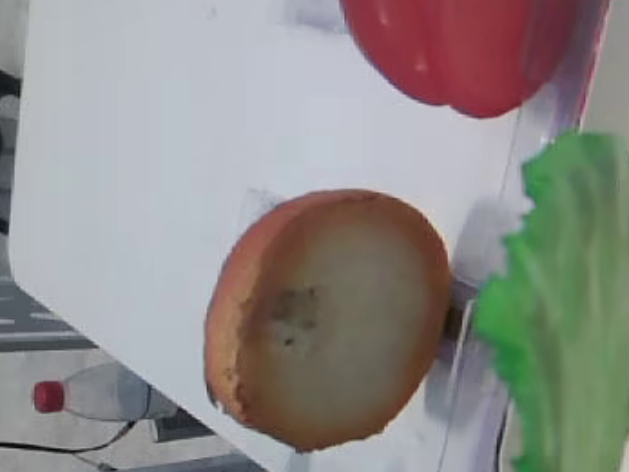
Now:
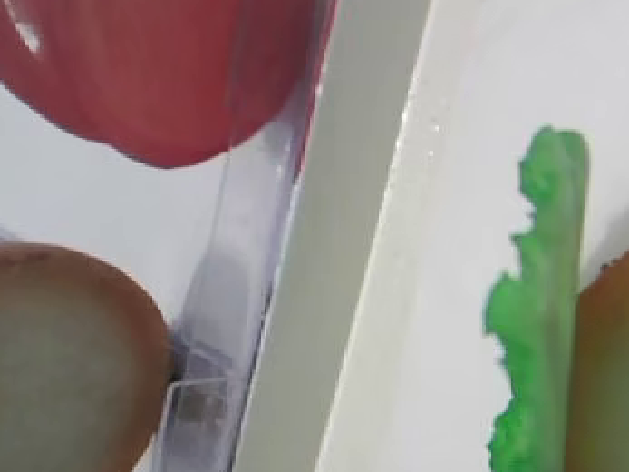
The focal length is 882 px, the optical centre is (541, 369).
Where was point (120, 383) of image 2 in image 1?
[416, 310]
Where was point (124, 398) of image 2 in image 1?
[418, 323]
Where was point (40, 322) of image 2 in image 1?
[368, 252]
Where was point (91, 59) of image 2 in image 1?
[442, 25]
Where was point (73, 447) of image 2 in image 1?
[383, 360]
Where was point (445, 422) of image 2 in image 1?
out of view
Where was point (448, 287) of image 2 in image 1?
out of view
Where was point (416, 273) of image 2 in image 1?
out of view
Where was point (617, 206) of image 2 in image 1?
out of view
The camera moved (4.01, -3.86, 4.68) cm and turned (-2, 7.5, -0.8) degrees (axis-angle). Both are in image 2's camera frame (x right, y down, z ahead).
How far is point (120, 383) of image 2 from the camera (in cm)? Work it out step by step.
Match in image 1: (416, 310)
Lens distortion: small
Without the rotation = (416, 310) rotated by (2, -7.5, 0.8) degrees = (296, 274)
Disparity in x = 296 − 120 = 176 px
Pixels from centre = 296 − 541 = -245 px
Depth = (focal length × move right − pixels from centre × move ahead) ÷ disparity = (882 × 4.01 − (-245) × 4.68) ÷ 176 = (3536.82 − (-1146.6)) ÷ 176 = 4683.42 ÷ 176 = 26.6 cm
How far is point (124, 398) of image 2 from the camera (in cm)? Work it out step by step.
Match in image 1: (418, 323)
Lens distortion: small
Without the rotation = (418, 323) rotated by (2, -7.5, 0.8) degrees = (298, 288)
Disparity in x = 298 − 124 = 174 px
Pixels from centre = 298 − 541 = -243 px
Depth = (focal length × move right − pixels from centre × move ahead) ÷ disparity = (882 × 4.01 − (-243) × 4.68) ÷ 174 = (3536.82 − (-1137.24)) ÷ 174 = 4674.06 ÷ 174 = 26.9 cm
